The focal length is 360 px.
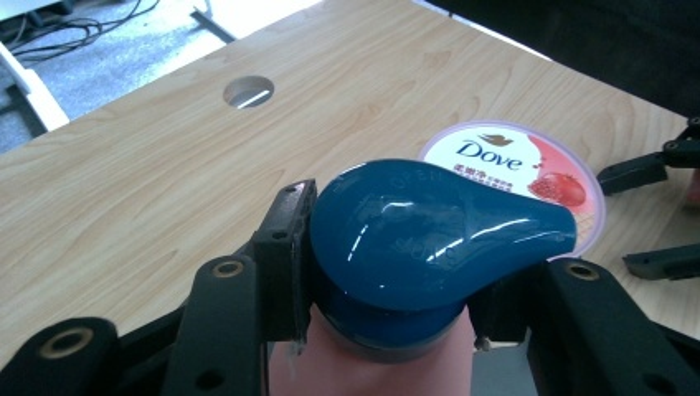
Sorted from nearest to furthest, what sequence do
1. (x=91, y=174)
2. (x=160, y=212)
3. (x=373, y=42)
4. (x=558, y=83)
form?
1. (x=160, y=212)
2. (x=91, y=174)
3. (x=558, y=83)
4. (x=373, y=42)

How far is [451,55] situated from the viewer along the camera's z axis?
37.8 cm

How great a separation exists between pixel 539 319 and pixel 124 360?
7.9cm

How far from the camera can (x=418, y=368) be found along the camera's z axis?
0.085 meters

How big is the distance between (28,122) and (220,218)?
1405mm

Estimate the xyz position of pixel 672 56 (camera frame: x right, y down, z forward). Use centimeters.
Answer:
(84.0, -36.9, 92.8)

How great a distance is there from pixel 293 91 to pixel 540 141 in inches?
8.98

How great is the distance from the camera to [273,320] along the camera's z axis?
7.8cm

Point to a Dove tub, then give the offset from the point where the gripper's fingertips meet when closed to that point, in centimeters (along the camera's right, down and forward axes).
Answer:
(527, 169), offset (8.6, -2.3, 7.8)

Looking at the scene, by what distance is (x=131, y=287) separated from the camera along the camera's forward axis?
23.1cm

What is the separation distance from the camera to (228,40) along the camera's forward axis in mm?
1487

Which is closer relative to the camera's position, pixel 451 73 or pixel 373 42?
pixel 451 73

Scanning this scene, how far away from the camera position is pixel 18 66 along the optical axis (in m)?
1.228

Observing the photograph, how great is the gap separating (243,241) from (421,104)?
201 mm

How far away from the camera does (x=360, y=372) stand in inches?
3.35

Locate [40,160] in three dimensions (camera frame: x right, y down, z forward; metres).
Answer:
(-0.260, -0.032, 0.298)

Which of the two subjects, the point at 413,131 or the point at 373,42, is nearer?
the point at 413,131

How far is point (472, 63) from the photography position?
14.52 inches
